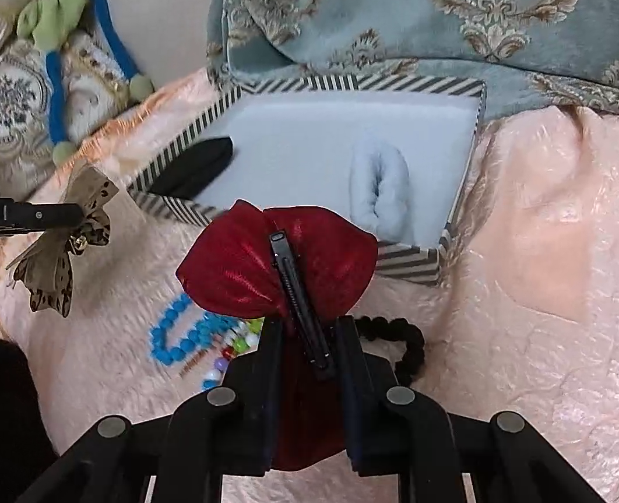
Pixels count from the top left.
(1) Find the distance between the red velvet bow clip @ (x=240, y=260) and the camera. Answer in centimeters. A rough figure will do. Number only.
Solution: 13
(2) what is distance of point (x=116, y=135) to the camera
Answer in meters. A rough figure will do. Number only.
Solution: 0.58
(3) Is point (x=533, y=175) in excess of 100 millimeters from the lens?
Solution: yes
